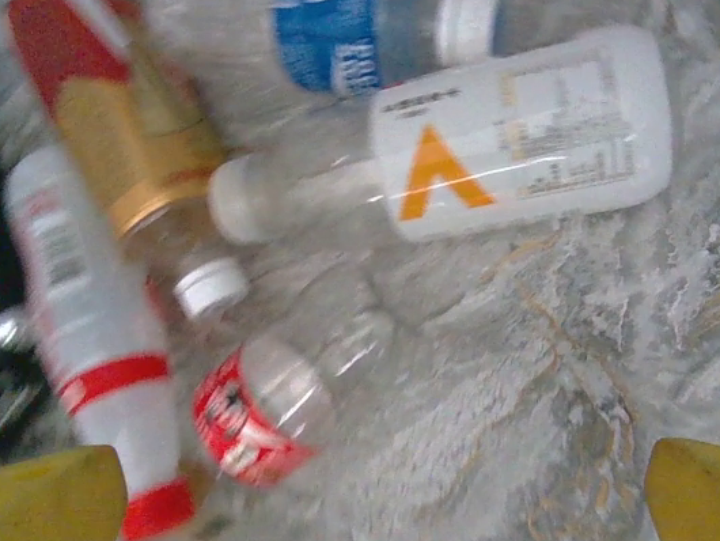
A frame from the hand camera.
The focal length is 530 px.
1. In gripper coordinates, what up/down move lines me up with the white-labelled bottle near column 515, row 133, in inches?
1.4 up
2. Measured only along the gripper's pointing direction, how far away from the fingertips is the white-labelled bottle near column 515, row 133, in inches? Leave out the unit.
4.5
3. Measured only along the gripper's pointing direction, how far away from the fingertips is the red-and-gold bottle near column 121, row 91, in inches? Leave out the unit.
7.3
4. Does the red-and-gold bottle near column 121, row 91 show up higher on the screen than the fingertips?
Yes.
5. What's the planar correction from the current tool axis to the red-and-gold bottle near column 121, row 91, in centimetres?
12.0 left, 4.2 up
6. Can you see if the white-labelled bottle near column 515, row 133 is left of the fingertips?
No.
